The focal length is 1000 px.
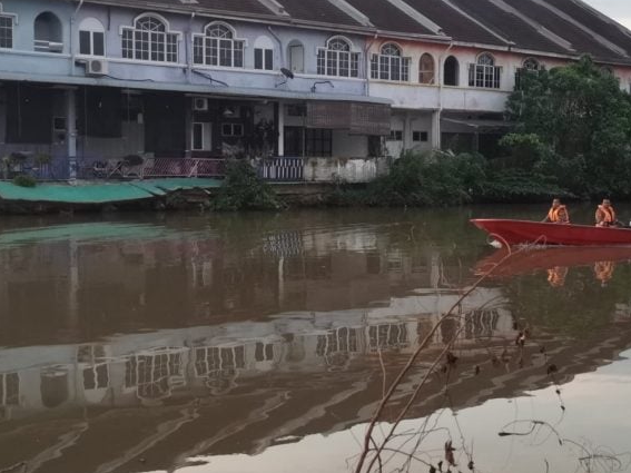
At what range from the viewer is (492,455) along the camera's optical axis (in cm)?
732

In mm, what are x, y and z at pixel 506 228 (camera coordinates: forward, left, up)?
(19328, -3719, 152)

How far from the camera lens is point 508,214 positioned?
104 ft

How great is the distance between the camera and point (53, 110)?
2889 cm

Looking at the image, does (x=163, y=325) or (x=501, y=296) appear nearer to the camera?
(x=163, y=325)

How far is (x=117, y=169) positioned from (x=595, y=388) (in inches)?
842

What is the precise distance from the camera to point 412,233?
2452 centimetres

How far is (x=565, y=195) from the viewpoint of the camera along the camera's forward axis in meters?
35.8

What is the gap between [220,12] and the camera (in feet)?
100

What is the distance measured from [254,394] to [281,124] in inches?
942

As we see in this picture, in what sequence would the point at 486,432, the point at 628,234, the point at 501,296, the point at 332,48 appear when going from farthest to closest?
the point at 332,48 > the point at 628,234 > the point at 501,296 > the point at 486,432

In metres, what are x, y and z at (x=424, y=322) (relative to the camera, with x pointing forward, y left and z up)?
(12.84, -1.40, -1.10)

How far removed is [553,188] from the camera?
35.2 meters

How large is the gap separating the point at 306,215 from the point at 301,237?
20.3 feet

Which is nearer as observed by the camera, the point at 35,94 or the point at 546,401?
the point at 546,401

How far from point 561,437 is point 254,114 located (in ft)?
86.4

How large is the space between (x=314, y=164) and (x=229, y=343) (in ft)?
68.9

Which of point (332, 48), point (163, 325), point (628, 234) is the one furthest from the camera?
point (332, 48)

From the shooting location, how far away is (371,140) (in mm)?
35836

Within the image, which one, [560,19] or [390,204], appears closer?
[390,204]

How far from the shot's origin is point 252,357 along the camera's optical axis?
10.6 meters

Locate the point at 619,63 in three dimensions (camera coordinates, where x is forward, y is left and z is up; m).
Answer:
(41.49, -12.71, 7.22)

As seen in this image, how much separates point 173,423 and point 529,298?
7786 millimetres
